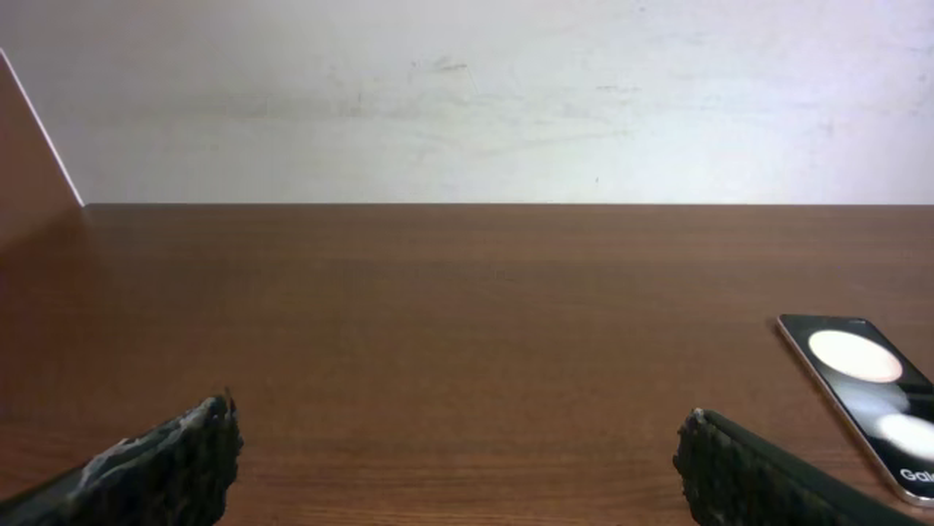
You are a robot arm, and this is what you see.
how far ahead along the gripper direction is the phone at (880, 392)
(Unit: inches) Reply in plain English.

Only counting the approach direction, the phone at (880, 392) is forward of the fingertip plane by 7.1 in.

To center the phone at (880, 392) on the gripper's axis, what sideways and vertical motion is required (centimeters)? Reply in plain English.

To line the gripper up with the phone at (880, 392) in its own frame, it should move 28.3 cm right and 14.8 cm down.

